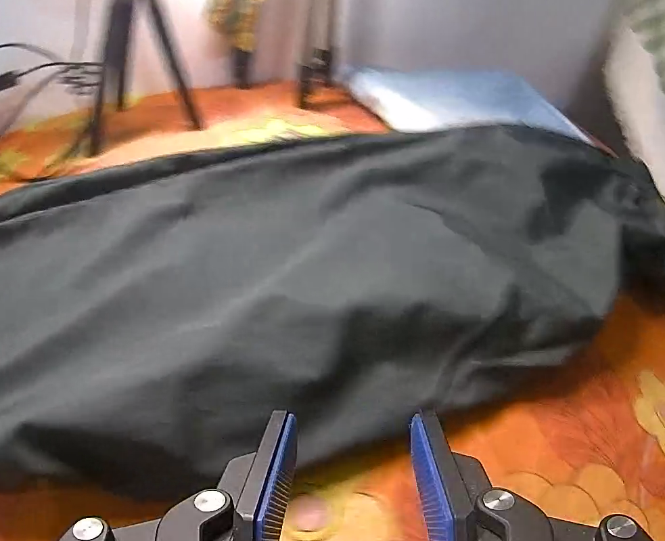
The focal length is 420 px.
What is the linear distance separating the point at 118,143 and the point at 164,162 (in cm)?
9.8

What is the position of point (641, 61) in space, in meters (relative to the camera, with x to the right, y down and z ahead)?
(0.496, -0.364, 0.475)

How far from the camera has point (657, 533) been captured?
0.142 metres

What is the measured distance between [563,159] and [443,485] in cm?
31.8

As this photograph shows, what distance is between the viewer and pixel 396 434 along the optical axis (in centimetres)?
17.3

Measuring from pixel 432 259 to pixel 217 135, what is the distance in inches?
9.15

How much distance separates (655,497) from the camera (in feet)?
0.523

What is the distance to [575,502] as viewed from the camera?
15.9 cm

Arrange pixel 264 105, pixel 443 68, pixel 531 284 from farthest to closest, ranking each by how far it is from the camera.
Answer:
1. pixel 443 68
2. pixel 264 105
3. pixel 531 284

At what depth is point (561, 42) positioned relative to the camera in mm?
544

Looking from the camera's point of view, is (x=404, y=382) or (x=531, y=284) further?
(x=531, y=284)

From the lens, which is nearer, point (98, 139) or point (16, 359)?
point (16, 359)

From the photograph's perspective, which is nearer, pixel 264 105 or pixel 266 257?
pixel 266 257

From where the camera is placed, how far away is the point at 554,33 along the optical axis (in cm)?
52.8

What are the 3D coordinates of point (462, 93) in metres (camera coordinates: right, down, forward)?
(0.142, -0.201, 0.419)

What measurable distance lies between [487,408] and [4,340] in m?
0.270

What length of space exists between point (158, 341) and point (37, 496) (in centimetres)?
9.9

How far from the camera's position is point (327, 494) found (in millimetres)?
156

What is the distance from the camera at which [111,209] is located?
254 millimetres

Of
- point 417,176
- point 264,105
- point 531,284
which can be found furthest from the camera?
point 264,105

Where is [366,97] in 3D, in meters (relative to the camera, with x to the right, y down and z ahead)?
(0.034, -0.184, 0.411)

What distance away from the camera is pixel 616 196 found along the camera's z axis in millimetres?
305

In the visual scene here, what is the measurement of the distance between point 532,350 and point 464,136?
18.4 cm
